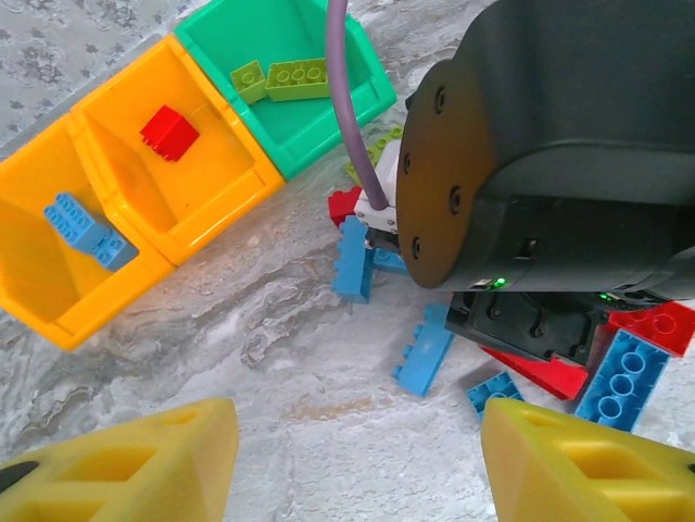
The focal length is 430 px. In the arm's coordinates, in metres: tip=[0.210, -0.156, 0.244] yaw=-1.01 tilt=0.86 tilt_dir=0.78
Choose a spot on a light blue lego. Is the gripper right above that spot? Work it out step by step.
Light blue lego: pixel (416, 375)
Where the gripper would land: (438, 430)
Gap right in the image: about -0.010 m
Gap up in the image: about 0.035 m
Image right, in the arm's axes = (cos(yaw), sin(yaw)) = (cos(-1.01), sin(-1.01)) = (0.532, -0.847)
Image up, in the arm's axes = (-sin(yaw), cos(yaw)) = (0.847, 0.532)
Move = gap right * image right + gap up * image up = -0.010 * (0.532, -0.847) + 0.035 * (0.847, 0.532) = (0.024, 0.027) m
Target = tip + move = (0.210, -0.156) + (0.024, 0.027) = (0.234, -0.129) m
Distance to move = sqrt(0.024^2 + 0.027^2) = 0.036 m
Lined up (within 0.02 m)? 0.036 >= 0.02, so no
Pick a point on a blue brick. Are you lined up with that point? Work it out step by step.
Blue brick: pixel (621, 386)
Where the gripper would land: (438, 430)
Gap right in the image: about 0.117 m
Gap up in the image: about 0.025 m
Image right, in the arm's axes = (cos(yaw), sin(yaw)) = (cos(-1.01), sin(-1.01)) = (0.532, -0.847)
Image up, in the arm's axes = (-sin(yaw), cos(yaw)) = (0.847, 0.532)
Move = gap right * image right + gap up * image up = 0.117 * (0.532, -0.847) + 0.025 * (0.847, 0.532) = (0.083, -0.086) m
Target = tip + move = (0.210, -0.156) + (0.083, -0.086) = (0.293, -0.242) m
Distance to move = sqrt(0.083^2 + (-0.086)^2) = 0.120 m
Lined up (within 0.02 m)? 0.120 >= 0.02, so no
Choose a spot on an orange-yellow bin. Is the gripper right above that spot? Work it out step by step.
Orange-yellow bin: pixel (179, 203)
Where the gripper would land: (438, 430)
Gap right in the image: about -0.235 m
Gap up in the image: about 0.209 m
Image right, in the arm's axes = (cos(yaw), sin(yaw)) = (cos(-1.01), sin(-1.01)) = (0.532, -0.847)
Image up, in the arm's axes = (-sin(yaw), cos(yaw)) = (0.847, 0.532)
Move = gap right * image right + gap up * image up = -0.235 * (0.532, -0.847) + 0.209 * (0.847, 0.532) = (0.052, 0.310) m
Target = tip + move = (0.210, -0.156) + (0.052, 0.310) = (0.262, 0.154) m
Distance to move = sqrt(0.052^2 + 0.310^2) = 0.314 m
Lined up (within 0.02 m)? 0.314 >= 0.02, so no
